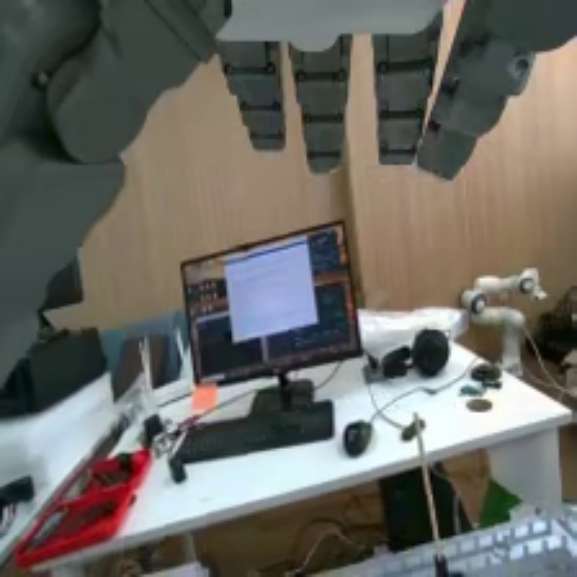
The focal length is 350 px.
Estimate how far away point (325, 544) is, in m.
1.691
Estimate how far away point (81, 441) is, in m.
1.135
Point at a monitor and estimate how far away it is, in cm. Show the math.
Position in the image: (282, 305)
Endpoints: (189, 320), (355, 296)
Apparent size = sqrt((355 - 189)^2 + (320 - 296)^2) = 168 px
Physical size: about 53.0 cm
Depth = focal length * physical size / apparent size = 350 * 53.0 / 168 = 110.4 cm
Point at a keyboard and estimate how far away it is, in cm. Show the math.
Position in the image: (256, 431)
Endpoints: (179, 446), (334, 419)
Apparent size = sqrt((334 - 179)^2 + (446 - 419)^2) = 157 px
Physical size: about 43.7 cm
Depth = focal length * physical size / apparent size = 350 * 43.7 / 157 = 97.4 cm
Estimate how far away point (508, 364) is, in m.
2.515
